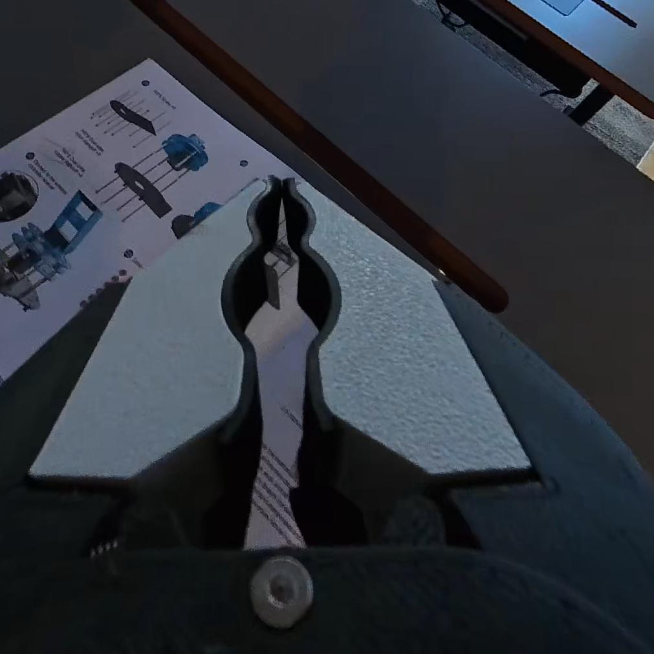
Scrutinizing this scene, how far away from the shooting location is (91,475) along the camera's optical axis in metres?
0.067

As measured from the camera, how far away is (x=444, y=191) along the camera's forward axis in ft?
1.140

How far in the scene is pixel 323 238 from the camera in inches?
4.17

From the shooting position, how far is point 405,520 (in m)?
0.065

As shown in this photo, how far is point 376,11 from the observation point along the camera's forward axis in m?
0.382

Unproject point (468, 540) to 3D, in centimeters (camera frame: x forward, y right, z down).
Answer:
(6.6, 1.5, 2.2)

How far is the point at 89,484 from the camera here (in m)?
0.067

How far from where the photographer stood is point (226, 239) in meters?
0.105

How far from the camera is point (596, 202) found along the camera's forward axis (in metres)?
0.373

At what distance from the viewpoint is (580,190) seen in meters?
0.374
